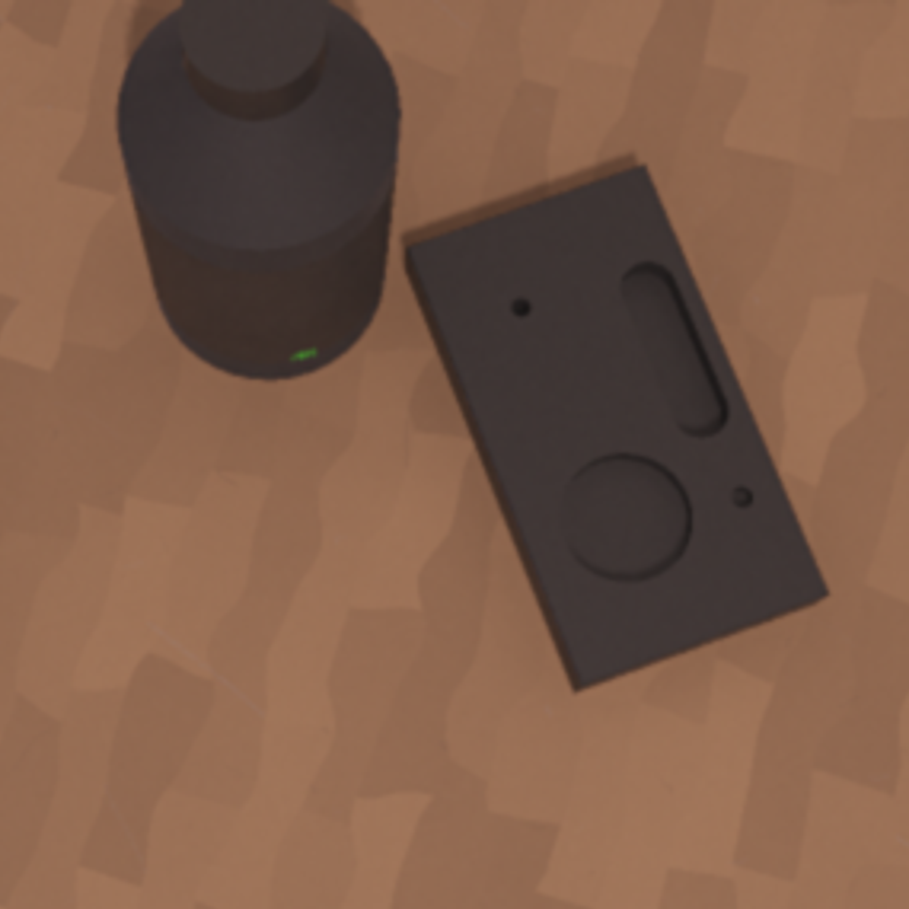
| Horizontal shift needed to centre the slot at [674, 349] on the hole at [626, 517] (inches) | 2 in |
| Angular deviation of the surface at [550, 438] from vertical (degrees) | 90 degrees |
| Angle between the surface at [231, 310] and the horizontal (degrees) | 90 degrees |
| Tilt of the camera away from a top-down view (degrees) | 16 degrees |
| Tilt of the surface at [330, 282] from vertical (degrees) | 0 degrees |
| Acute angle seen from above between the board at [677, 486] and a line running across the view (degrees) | 69 degrees |
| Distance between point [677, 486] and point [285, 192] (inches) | 6 in |
